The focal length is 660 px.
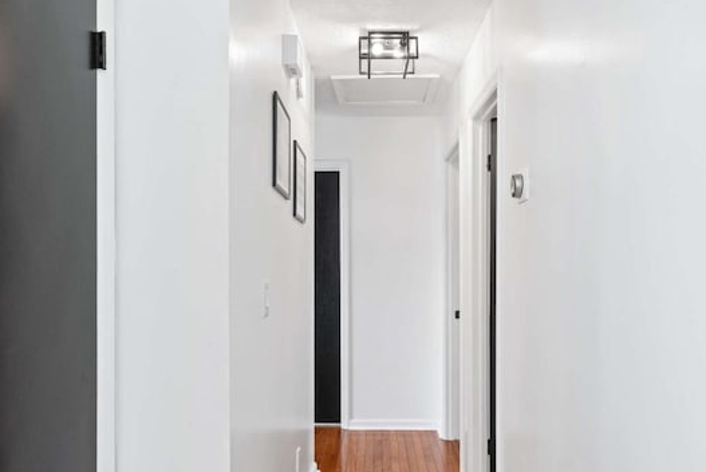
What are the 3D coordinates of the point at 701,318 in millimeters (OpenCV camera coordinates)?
(568, 134, 1068)

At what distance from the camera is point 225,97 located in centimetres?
171

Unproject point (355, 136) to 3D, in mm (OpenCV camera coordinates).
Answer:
(23, -791, 5285)

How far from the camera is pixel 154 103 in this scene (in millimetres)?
1674

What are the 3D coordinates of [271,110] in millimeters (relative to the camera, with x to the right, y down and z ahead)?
(-299, -460, 2453)

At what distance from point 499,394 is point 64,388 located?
1.84m

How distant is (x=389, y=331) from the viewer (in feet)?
17.1

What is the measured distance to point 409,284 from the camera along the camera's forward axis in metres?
5.23

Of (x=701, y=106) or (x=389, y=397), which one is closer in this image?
(x=701, y=106)

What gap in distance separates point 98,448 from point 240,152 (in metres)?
0.84

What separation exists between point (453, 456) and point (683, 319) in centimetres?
360

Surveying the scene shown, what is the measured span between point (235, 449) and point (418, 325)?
11.5 feet

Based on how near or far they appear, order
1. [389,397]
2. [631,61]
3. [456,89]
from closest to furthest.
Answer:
[631,61]
[456,89]
[389,397]

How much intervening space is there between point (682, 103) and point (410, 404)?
433 cm

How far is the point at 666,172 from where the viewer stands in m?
1.20

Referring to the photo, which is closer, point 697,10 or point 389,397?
point 697,10

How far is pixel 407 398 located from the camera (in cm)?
519

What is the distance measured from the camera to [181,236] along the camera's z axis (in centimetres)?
168

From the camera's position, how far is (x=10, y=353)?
1194mm

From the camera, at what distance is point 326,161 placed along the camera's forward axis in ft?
17.3

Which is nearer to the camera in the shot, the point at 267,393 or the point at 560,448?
the point at 560,448

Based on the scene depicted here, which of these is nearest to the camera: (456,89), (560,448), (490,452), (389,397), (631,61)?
(631,61)

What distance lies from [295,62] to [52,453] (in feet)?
6.23
